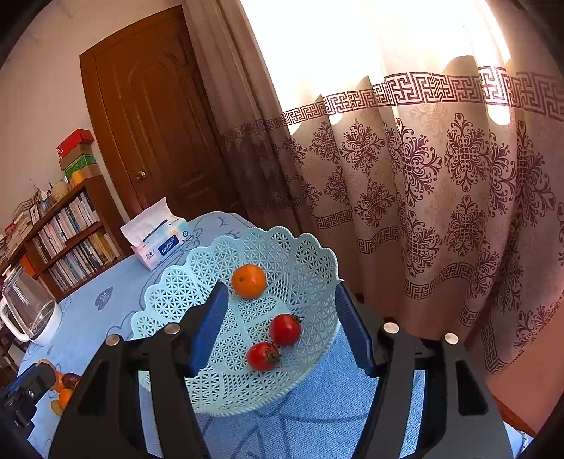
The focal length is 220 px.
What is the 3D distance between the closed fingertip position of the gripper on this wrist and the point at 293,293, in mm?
101

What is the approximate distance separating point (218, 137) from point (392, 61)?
1.249m

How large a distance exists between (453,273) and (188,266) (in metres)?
0.557

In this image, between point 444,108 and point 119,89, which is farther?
point 119,89

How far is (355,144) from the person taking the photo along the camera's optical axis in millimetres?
470

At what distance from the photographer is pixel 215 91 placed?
860mm

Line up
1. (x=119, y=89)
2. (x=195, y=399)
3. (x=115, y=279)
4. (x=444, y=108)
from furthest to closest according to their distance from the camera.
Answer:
(x=119, y=89), (x=115, y=279), (x=444, y=108), (x=195, y=399)

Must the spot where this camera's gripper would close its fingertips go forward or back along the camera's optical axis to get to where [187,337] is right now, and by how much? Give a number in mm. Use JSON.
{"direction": "back", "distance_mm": 57}

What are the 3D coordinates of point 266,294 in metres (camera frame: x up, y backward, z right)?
(-0.073, -0.243, -0.015)

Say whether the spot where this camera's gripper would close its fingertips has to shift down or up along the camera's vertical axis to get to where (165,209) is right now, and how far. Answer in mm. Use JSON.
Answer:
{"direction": "up", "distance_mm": 86}

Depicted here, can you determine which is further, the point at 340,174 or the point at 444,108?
the point at 340,174

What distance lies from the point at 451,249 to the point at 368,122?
36.4cm

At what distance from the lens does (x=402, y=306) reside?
0.464m

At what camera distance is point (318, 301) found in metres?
0.188

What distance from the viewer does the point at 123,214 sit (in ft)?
3.862

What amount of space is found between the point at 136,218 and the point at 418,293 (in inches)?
24.91

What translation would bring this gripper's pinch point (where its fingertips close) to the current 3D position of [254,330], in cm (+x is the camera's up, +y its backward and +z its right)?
(-6.4, -7.3, -2.6)

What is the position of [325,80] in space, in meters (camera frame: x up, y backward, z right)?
(0.366, -0.425, 0.111)

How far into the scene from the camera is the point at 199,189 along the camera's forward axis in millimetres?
1331

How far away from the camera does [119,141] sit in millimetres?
1022

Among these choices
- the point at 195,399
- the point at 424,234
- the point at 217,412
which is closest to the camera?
the point at 217,412

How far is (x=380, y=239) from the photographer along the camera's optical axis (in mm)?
606

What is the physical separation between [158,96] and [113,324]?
1362mm

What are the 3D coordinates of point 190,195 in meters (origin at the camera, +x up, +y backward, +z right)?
(0.234, -1.321, -0.581)

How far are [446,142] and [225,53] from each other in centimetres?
99.1

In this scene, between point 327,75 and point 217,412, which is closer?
point 217,412

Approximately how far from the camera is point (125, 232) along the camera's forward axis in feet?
1.201
